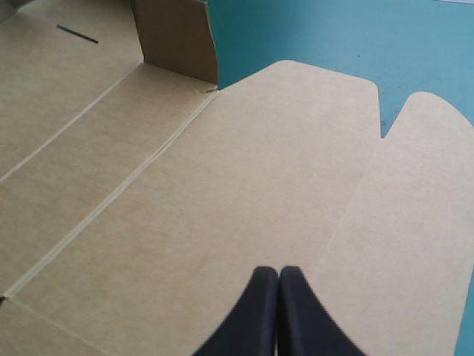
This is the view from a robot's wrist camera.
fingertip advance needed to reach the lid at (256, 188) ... 24.3 centimeters.
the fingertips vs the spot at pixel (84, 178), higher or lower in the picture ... Lower.
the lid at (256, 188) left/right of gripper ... Left.
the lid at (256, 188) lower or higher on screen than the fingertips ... Higher.
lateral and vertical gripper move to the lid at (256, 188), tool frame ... 1.7 centimeters left, 6.1 centimeters down.
